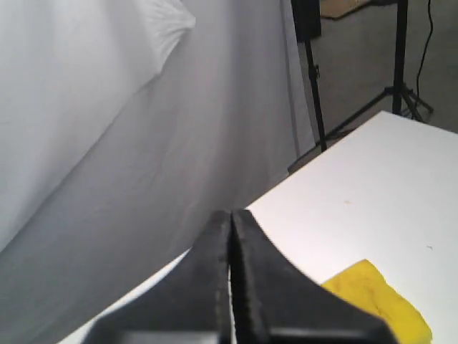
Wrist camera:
the yellow sponge offset left or right of the fingertips:
Right: 7.2 in.
jaw tips to the yellow sponge forward along the gripper's pointing direction:
11.6 in.
Tool tip up/down in camera frame to the yellow sponge:
Down.
